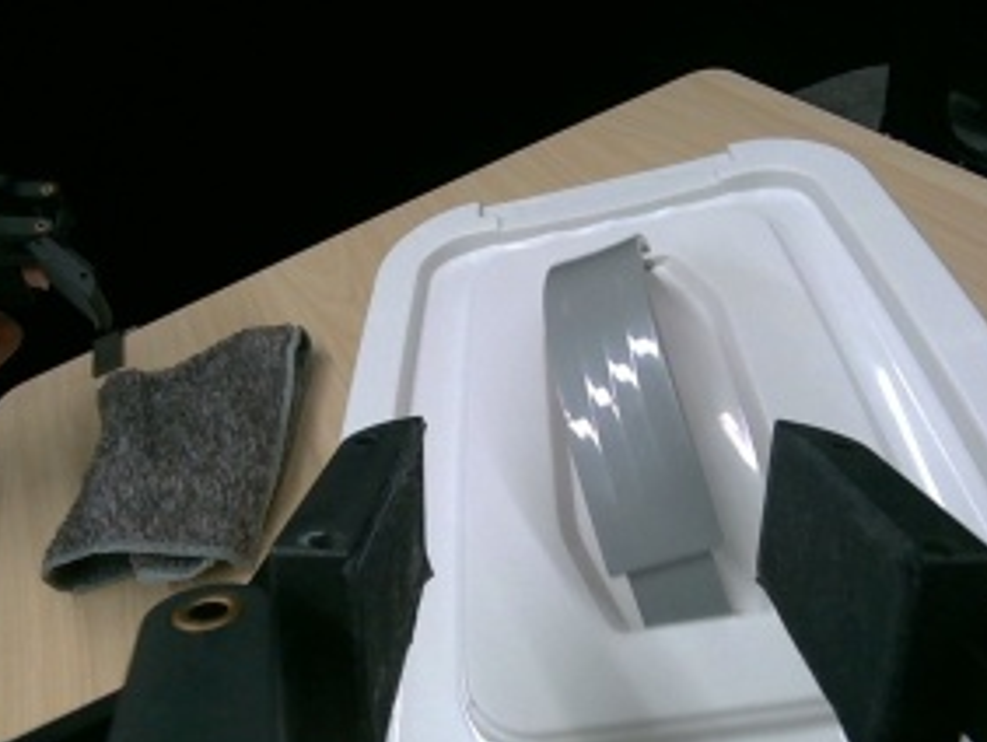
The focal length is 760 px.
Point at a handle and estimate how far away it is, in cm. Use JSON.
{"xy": [621, 435], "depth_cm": 16.5}
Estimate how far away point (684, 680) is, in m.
0.145
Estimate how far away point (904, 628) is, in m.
0.069
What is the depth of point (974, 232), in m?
0.411
